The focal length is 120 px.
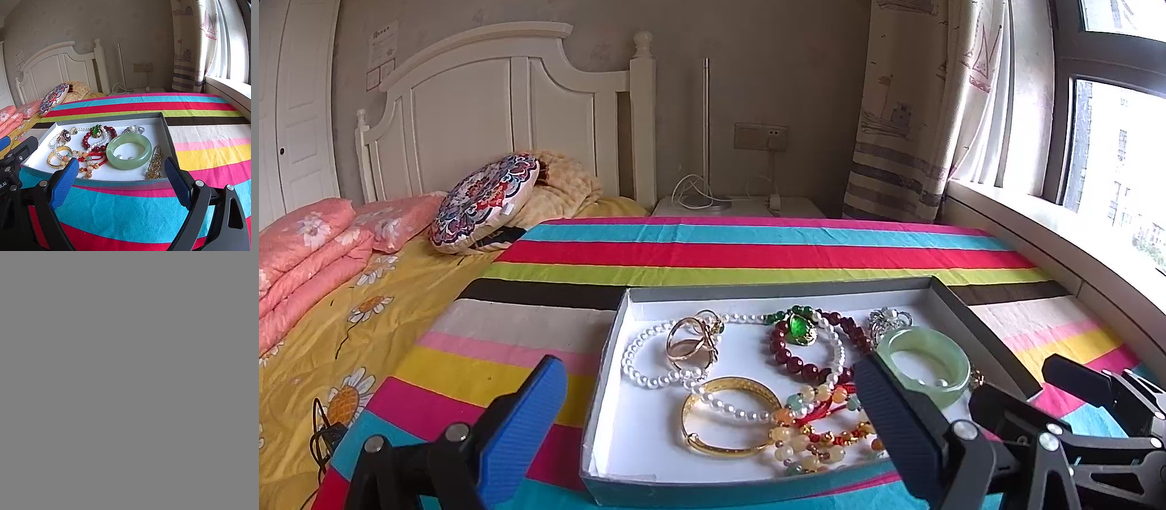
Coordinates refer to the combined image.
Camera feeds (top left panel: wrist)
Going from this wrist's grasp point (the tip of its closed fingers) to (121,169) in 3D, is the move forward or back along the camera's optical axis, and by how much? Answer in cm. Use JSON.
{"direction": "forward", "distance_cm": 5.0}

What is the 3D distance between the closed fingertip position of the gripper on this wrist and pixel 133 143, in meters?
0.105

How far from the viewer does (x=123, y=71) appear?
1008mm

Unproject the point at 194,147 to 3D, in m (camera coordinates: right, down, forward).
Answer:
(0.135, 0.042, 0.201)

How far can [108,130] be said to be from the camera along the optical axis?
0.274 meters

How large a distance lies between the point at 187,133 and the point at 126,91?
88.7 centimetres

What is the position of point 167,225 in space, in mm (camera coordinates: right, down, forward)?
(51, 120, 99)

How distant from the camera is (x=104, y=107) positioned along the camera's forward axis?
1.404 feet

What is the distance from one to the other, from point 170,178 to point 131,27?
119.1cm

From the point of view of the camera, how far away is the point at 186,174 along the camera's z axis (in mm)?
77

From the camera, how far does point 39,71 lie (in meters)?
1.101

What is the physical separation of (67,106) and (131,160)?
18.79 inches

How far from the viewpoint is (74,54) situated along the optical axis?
0.984 m

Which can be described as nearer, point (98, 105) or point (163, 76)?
point (98, 105)

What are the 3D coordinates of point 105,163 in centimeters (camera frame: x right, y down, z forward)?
(-3.4, 6.7, 19.8)

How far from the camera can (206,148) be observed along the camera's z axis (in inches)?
7.53

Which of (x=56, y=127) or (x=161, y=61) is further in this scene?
(x=161, y=61)

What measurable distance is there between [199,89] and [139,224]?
0.667m

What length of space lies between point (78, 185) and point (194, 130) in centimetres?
26.4

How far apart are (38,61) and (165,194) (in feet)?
5.559

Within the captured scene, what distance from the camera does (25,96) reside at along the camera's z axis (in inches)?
52.74

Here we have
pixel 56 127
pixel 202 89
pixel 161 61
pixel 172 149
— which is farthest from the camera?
pixel 161 61

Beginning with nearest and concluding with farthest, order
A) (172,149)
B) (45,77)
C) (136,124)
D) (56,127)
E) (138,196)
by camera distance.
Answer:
1. (138,196)
2. (172,149)
3. (136,124)
4. (56,127)
5. (45,77)

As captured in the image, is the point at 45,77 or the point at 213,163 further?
the point at 45,77

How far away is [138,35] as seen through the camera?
0.860m

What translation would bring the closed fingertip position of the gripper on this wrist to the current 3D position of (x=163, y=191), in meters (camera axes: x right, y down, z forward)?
(0.057, 0.052, 0.014)

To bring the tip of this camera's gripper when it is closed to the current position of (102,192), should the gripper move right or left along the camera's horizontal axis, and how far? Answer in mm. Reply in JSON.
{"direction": "left", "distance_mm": 30}
